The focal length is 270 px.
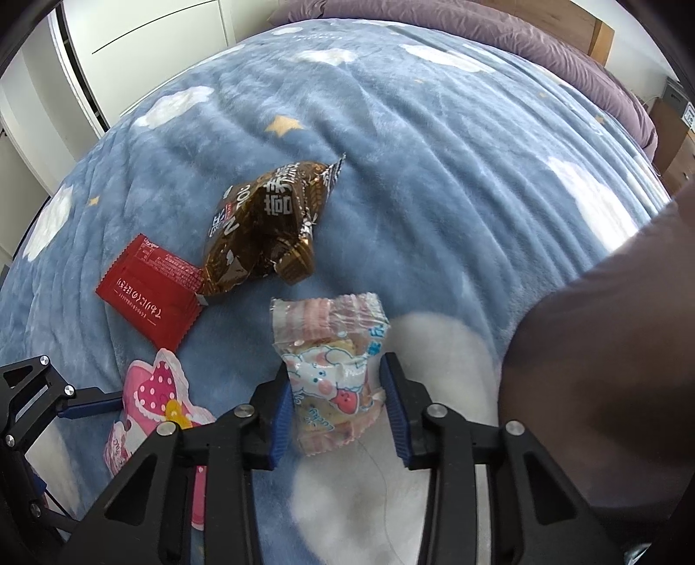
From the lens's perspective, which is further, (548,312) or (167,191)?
(167,191)

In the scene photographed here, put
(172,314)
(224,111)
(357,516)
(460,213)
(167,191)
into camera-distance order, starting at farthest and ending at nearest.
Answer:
(224,111), (167,191), (460,213), (172,314), (357,516)

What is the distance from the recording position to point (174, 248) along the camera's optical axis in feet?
0.485

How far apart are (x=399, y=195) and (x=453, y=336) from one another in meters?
0.087

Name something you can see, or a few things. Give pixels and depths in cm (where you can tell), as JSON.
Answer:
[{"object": "blue blanket", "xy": [434, 174], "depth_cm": 15.8}, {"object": "clear candy pack", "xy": [332, 369]}, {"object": "flat red packet", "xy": [150, 287], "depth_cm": 12.6}, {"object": "crumpled brown snack bag", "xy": [265, 230], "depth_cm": 11.9}]

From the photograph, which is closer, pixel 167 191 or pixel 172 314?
pixel 172 314

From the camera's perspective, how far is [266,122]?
194 millimetres

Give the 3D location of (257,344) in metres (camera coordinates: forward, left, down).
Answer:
(0.123, 0.039, 0.025)

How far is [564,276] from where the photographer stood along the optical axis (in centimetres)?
13.3

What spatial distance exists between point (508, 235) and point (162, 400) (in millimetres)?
221

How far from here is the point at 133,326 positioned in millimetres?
125

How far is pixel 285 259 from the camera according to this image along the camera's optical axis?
0.324 ft

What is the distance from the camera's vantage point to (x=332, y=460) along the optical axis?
101 millimetres

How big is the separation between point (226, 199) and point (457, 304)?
0.444 ft

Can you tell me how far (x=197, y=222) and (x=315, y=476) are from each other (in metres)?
0.163

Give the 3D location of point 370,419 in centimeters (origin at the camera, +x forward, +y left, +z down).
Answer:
(10.1, -1.3, 5.3)

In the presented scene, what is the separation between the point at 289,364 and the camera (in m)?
0.099

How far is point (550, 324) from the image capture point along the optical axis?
98 mm
